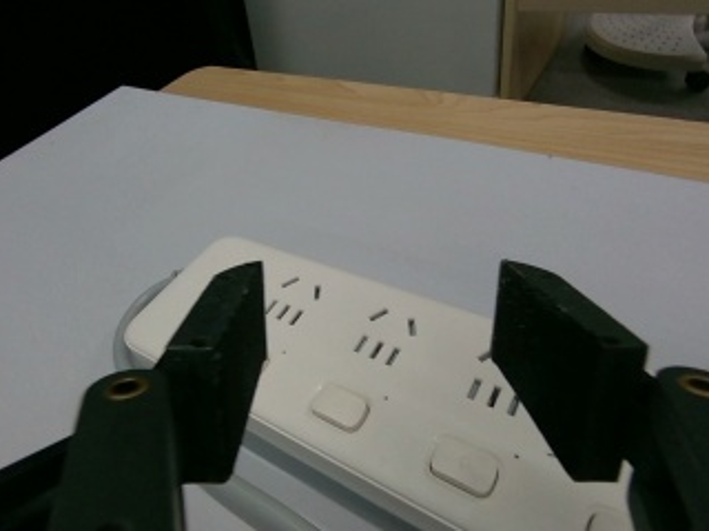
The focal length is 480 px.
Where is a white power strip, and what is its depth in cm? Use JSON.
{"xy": [386, 403], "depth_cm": 15.3}
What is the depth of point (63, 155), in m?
0.385
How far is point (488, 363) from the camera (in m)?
0.157
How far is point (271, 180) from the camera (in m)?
0.307
